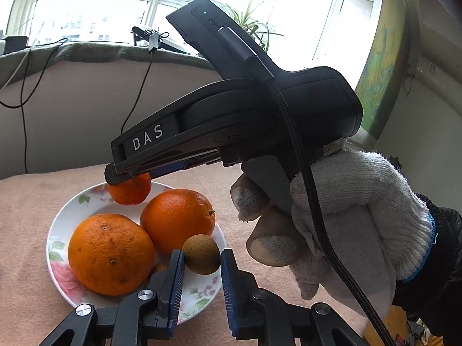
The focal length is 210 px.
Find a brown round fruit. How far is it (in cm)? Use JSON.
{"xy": [201, 254], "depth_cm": 11.5}
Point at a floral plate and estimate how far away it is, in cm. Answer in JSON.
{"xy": [55, 234], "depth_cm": 16.1}
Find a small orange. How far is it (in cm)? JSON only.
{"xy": [129, 190], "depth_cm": 17.3}
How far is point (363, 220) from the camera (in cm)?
7.3
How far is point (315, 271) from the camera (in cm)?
9.8
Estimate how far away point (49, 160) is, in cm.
35.4
